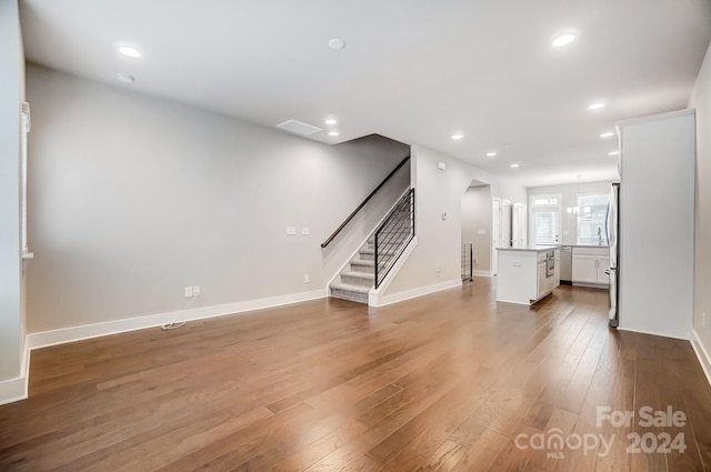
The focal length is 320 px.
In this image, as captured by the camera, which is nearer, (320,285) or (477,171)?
(320,285)

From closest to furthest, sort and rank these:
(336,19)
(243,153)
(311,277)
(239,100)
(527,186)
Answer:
(336,19) → (239,100) → (243,153) → (311,277) → (527,186)

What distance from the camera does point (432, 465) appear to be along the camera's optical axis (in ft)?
5.03

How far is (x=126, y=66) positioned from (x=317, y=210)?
3117mm

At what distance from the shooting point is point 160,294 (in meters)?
3.89

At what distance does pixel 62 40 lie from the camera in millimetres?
2705

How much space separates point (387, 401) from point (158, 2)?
3.15 m

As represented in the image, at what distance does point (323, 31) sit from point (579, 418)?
3197mm

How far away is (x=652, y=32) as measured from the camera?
2.55m

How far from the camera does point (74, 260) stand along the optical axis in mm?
3320

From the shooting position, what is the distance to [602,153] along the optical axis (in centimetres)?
640

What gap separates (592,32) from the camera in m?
2.54

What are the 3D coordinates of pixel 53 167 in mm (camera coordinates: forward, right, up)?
(3195, -2971, 679)

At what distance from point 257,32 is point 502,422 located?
3.24 m

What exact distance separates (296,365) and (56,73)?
12.1ft

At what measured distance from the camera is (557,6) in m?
2.25

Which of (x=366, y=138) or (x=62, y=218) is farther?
(x=366, y=138)

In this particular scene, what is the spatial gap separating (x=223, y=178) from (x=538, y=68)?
386 cm

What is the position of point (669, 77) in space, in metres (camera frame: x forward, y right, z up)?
(3.31, 3.20, 1.62)

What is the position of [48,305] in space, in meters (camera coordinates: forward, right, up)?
(3.19, -3.02, -0.69)

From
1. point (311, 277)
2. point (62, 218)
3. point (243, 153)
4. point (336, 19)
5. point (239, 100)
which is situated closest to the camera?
point (336, 19)

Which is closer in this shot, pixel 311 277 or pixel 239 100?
pixel 239 100

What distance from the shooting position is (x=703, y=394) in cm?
226
